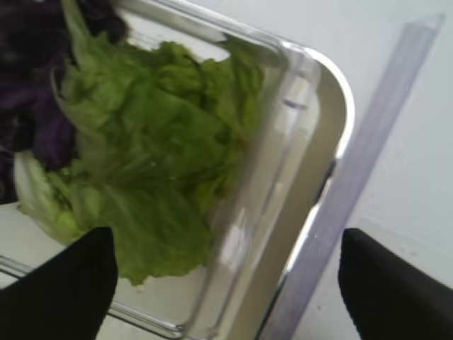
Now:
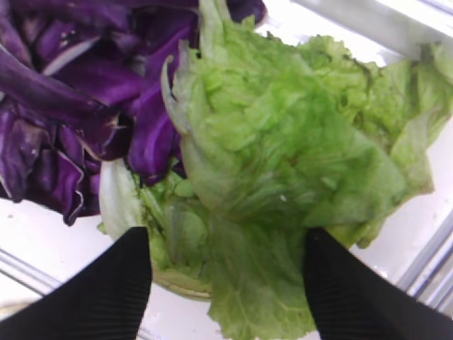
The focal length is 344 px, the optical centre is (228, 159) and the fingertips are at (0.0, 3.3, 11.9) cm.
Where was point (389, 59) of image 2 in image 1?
[223, 56]
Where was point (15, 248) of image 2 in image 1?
out of view
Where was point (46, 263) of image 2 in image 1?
out of view
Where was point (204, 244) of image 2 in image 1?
[102, 210]
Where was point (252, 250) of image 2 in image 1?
[136, 208]
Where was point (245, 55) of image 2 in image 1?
[104, 59]
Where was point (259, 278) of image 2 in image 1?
[143, 228]
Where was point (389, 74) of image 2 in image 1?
[224, 67]
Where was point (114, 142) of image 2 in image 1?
[17, 136]
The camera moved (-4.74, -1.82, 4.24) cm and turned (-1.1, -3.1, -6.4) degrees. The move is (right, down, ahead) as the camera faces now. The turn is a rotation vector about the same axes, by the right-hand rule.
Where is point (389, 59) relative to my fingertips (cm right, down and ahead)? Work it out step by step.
Same point in image 1: (223, 56)
Lens distortion: small
With the camera's turn undone = (223, 56) rotated by (1.1, 3.1, 6.4) degrees = (254, 50)
Disparity in x = 254 − 389 = -135 px
Pixels from centre = 254 − 228 = 26 px
Depth = (focal length × move right − pixels from centre × move ahead) / disparity = (344 × (-4.74) − 26 × 4.24) / (-135) = (-1630.56 − 110.24) / (-135) = -1740.8 / (-135) = 12.9 cm
Right of the camera = (x − centre x) × depth / focal length = (389 − 228) × 12.9 / 344 = 6.0 cm
Down from the camera = (y − centre y) × depth / focal length = (59 − 159) × 12.9 / 344 = -3.8 cm
From the fingertips = (right, down, depth) − fingertips = (6.0, -3.8, 12.9) − (0.0, 3.3, 11.9) = (6.0, -7.1, 1.0) cm
Would closing now pinch that exact spot? no
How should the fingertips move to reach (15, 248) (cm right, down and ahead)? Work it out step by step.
Same point in image 1: out of view, so can't triangulate
Estimated depth ≈ 18.4 cm
Right of the camera = (x − centre x) × depth / focal length = (15 − 228) × 18.4 / 344 = -11.4 cm
Down from the camera = (y − centre y) × depth / focal length = (248 − 159) × 18.4 / 344 = 4.8 cm
From the fingertips = (right, down, depth) − fingertips = (-11.4, 4.8, 18.4) − (0.0, 3.3, 11.9) = (-11.4, 1.5, 6.5) cm
Would closing now pinch that exact spot? no
